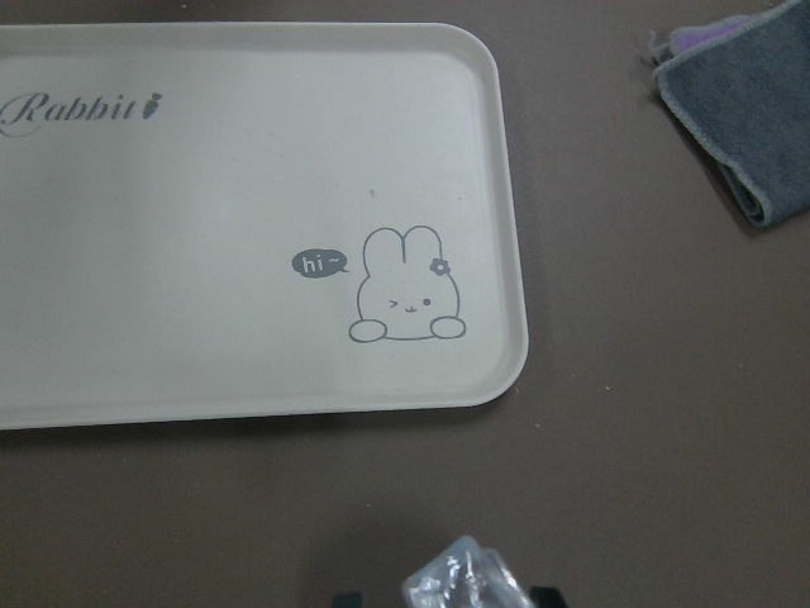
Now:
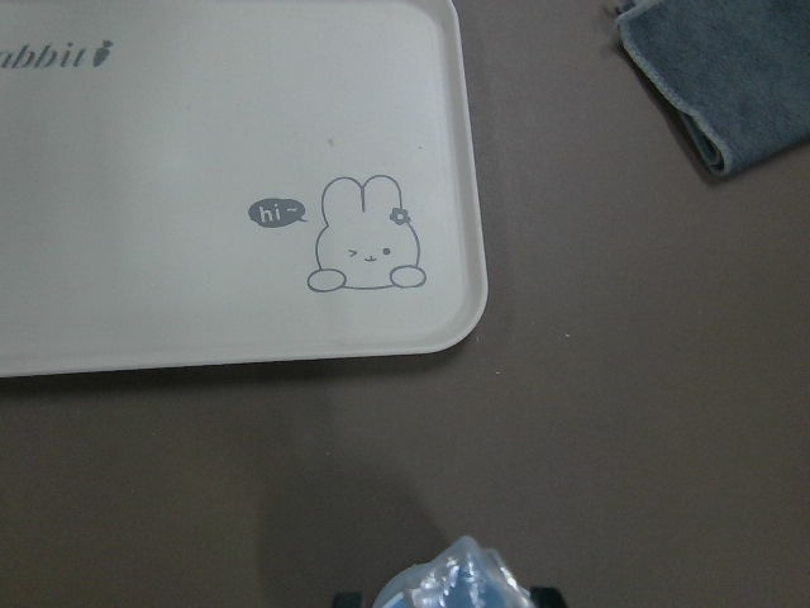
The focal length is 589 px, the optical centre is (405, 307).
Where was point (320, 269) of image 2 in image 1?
[362, 319]
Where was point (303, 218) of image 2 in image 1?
[344, 269]
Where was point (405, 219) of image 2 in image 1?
[445, 270]
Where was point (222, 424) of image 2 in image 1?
[264, 475]
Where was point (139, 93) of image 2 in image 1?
[187, 144]
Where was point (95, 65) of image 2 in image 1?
[145, 117]
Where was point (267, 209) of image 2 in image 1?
[310, 260]
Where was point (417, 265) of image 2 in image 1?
[456, 316]
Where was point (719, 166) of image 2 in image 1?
[759, 217]
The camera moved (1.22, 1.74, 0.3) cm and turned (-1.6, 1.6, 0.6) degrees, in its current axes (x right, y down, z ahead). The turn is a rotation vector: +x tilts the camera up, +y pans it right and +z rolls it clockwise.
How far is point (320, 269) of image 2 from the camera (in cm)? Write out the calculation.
Same point in image 1: (362, 319)
Lens distortion: small
With the camera's turn undone = (362, 319) rotated by (1.6, -1.6, -0.6) degrees = (345, 303)
Shift in y = 303 - 269 = 34 px
Pixels from centre = 303 - 307 = -4 px
Depth = (focal length × move down - pixels from centre × move ahead) / shift = (589 × 1.74 - (-4) × 0.3) / 34 = (1024.86 - (-1.2)) / 34 = 1026.06 / 34 = 30.2 cm
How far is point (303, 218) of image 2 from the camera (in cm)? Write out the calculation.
Same point in image 1: (344, 269)
Lens distortion: small
With the camera's turn undone = (344, 269) rotated by (1.6, -1.6, -0.6) degrees = (327, 253)
Shift in y = 253 - 218 = 35 px
Pixels from centre = 253 - 307 = -54 px
Depth = (focal length × move down - pixels from centre × move ahead) / shift = (589 × 1.74 - (-54) × 0.3) / 35 = (1024.86 - (-16.2)) / 35 = 1041.06 / 35 = 29.7 cm
